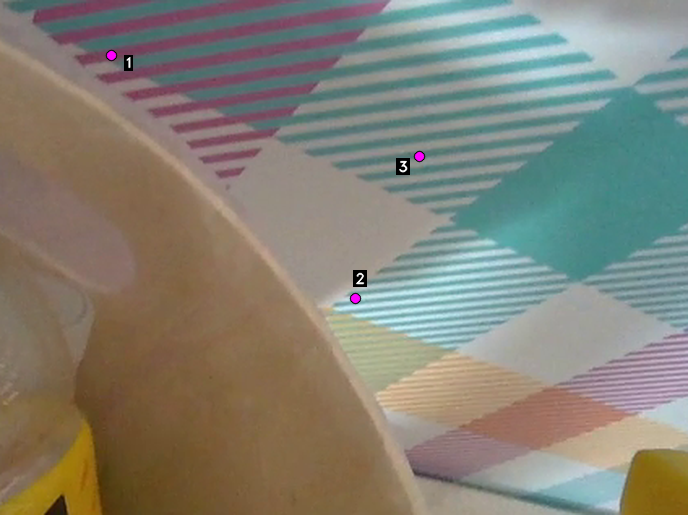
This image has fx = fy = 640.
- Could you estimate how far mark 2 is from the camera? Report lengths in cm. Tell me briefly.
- The camera is 32.5 cm from mark 2.
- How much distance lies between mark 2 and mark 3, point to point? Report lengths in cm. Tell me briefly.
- About 10.3 cm.
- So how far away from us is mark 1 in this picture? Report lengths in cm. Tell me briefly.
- I'd estimate 19.8 cm.
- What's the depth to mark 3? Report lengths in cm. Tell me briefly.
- Approximately 24.3 cm.
